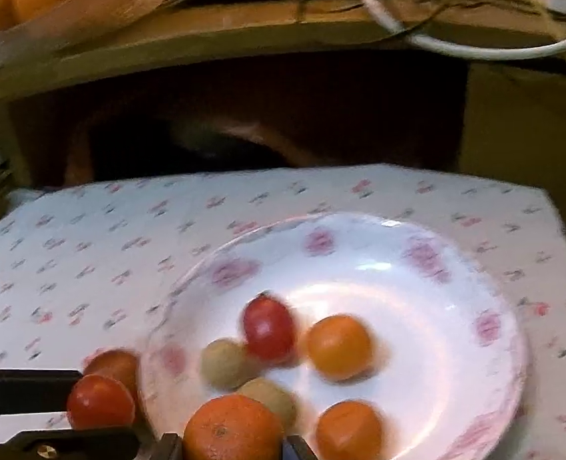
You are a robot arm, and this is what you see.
**Question:** Quick one: depth of the point at column 385, row 445?
**Answer:** approx. 0.198 meters

**Question:** Let me know the depth of the plate near column 506, row 365.
**Answer:** approx. 0.198 meters

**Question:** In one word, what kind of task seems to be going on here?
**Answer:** Sorting

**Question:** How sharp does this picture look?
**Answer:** Soft and somewhat blurry

**Question:** Which is closer: the point at column 483, row 281, the point at column 320, row 260?
**Answer:** the point at column 483, row 281

**Question:** Give me the range from the camera to the point at column 166, row 443.
**Answer:** approx. 0.114 meters

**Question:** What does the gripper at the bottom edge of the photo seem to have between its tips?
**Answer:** It seems to have a round orange item between its dark tips.

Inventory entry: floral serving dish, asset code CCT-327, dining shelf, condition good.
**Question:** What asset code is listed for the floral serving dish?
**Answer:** The listed asset code is CCT-327.

